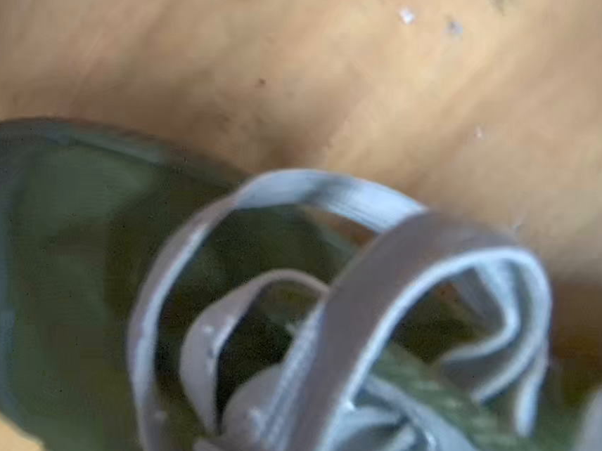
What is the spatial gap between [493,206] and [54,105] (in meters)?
0.153

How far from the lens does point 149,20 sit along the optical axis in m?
0.156

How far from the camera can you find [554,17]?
0.472 feet

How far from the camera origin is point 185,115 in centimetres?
15.9

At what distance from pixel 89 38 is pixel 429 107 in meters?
0.116

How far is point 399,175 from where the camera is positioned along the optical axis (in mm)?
155

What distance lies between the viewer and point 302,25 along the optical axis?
0.151 m

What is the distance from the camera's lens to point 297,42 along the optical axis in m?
0.152

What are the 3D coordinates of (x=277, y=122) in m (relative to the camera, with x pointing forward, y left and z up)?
(0.156, 0.009, 0.031)

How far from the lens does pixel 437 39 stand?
5.81 inches

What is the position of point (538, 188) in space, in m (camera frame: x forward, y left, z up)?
(0.151, -0.068, 0.010)

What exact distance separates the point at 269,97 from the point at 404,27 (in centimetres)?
4.4

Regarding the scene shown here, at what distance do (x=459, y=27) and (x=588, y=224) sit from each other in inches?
2.57

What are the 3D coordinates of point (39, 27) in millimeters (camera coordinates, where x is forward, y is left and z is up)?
(160, 96, 68)

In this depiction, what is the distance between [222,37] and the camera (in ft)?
0.505

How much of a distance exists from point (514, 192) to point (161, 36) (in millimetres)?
121

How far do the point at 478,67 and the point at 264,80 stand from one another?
63 mm

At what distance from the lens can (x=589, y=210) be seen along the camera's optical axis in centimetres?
15.1
